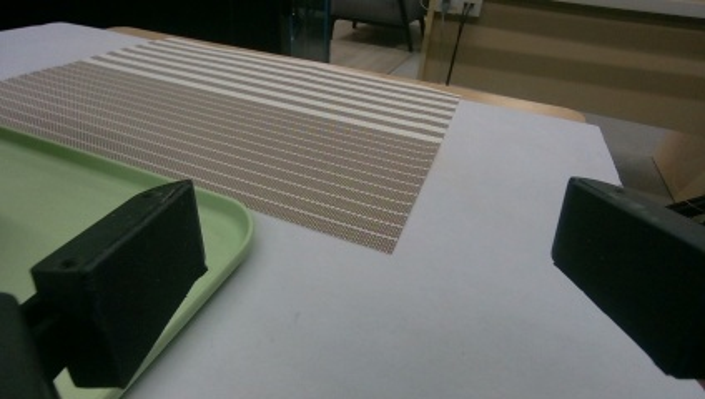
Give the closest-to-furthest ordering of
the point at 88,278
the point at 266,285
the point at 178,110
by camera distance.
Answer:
1. the point at 88,278
2. the point at 266,285
3. the point at 178,110

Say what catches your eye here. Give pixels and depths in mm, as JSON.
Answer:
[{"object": "striped mat", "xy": [248, 132], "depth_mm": 324}]

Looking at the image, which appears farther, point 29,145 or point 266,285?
point 29,145

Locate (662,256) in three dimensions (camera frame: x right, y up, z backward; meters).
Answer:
(0.056, -0.010, -0.065)

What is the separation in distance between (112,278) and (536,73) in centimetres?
161.7

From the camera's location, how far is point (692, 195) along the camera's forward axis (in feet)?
4.811

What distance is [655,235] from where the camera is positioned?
2.61 inches

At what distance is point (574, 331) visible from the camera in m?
0.176

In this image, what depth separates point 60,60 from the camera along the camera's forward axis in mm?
442

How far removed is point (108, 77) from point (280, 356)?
40.7 cm

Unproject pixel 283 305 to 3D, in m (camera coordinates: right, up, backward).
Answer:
(-0.034, -0.053, -0.181)

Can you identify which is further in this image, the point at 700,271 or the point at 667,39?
the point at 667,39

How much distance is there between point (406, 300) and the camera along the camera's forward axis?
0.612 feet

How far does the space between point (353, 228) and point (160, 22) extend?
1.292 metres

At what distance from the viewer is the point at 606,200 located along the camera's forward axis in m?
0.077

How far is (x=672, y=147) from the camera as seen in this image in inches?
68.08

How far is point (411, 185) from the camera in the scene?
0.271 metres

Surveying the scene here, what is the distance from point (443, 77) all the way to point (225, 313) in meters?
1.533
